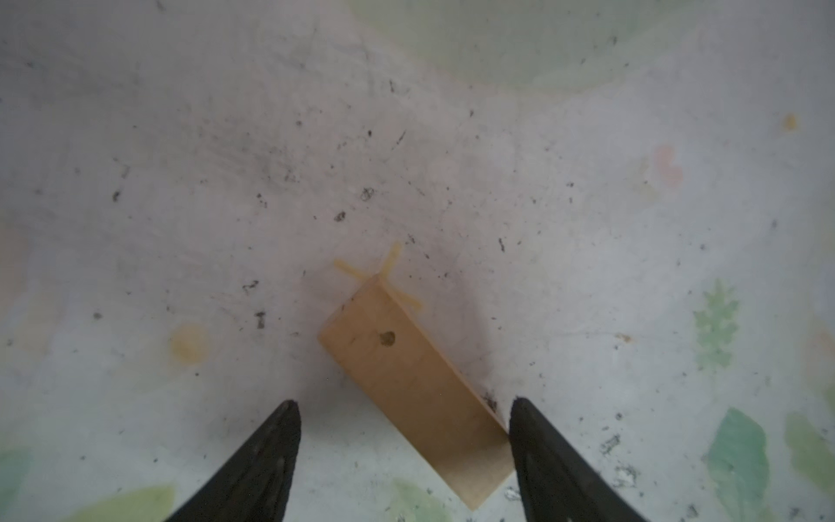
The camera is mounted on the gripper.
Question: Could you tell me how far to the left or right the tan plank at column 372, row 338 is from the fingers (cm)?
Answer: Left 1.0 cm

Question: Looking down the gripper's axis, how far ahead of the tips is the tan plank at column 372, row 338 (cm)?
Answer: 0.7 cm

